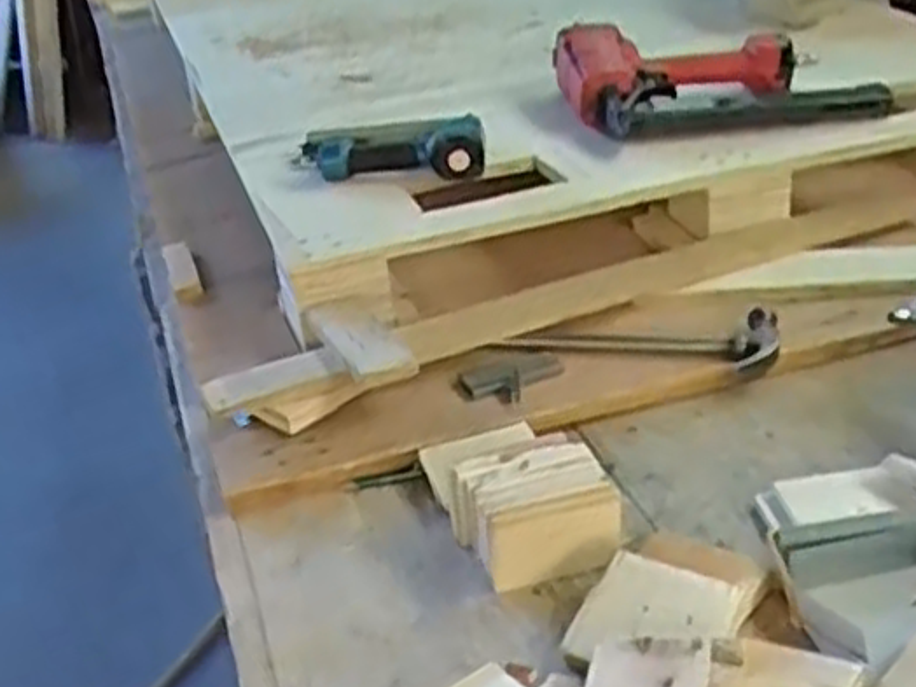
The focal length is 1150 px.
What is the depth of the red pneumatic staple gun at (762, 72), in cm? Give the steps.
Edge pixels: (555, 78), (895, 98)
Real size ≈ 37.1 cm
Apparent size = √((895 − 555)² + (98 − 78)²) = 341 px
Depth = focal length × real size / apparent size = 1150 × 37.1 / 341 = 125.1 cm
